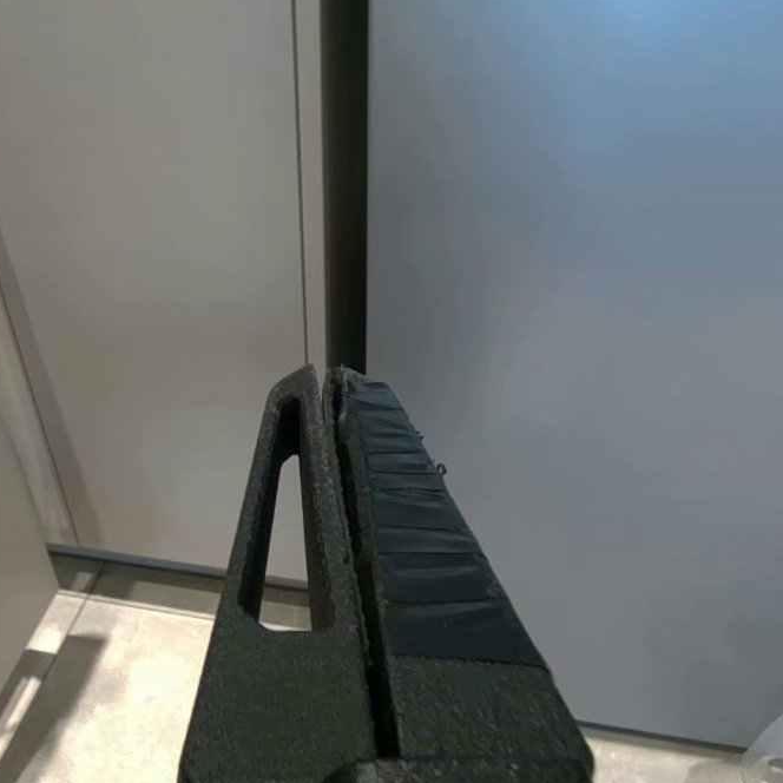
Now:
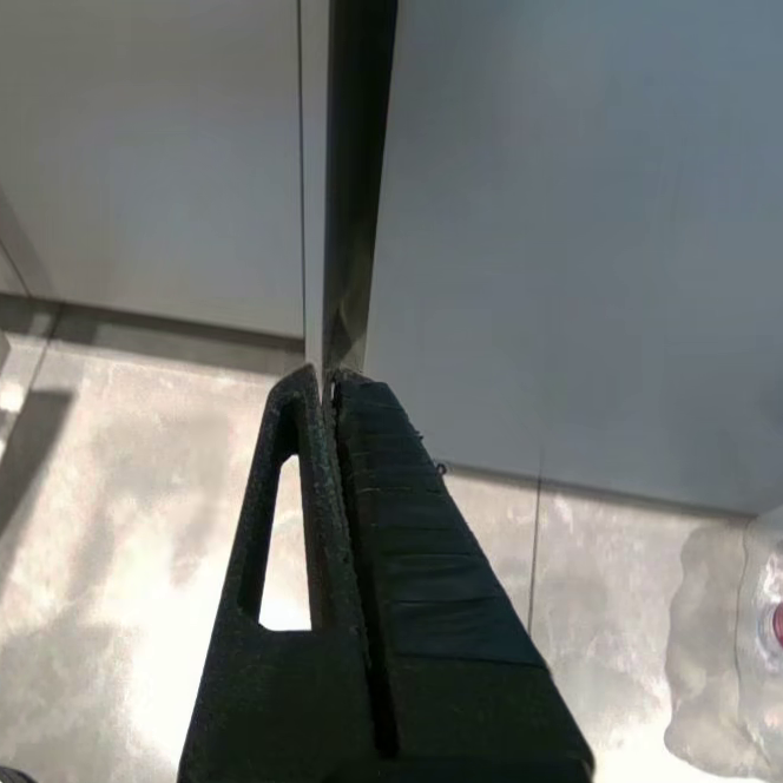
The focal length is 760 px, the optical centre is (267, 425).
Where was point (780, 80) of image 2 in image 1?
[622, 341]
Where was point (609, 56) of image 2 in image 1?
[506, 329]
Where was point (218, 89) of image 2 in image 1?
[246, 370]
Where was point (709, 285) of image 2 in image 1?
[624, 499]
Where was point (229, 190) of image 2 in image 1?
[252, 448]
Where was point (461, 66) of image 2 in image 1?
[411, 339]
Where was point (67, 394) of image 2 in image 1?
[101, 639]
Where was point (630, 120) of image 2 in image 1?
[531, 372]
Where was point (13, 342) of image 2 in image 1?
[59, 591]
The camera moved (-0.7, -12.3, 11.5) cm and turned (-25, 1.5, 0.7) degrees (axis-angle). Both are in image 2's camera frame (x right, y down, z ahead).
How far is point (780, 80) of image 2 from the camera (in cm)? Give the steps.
Match in image 1: (622, 341)
Lens distortion: too large to triangulate
Depth by eye ≈ 36.2 cm
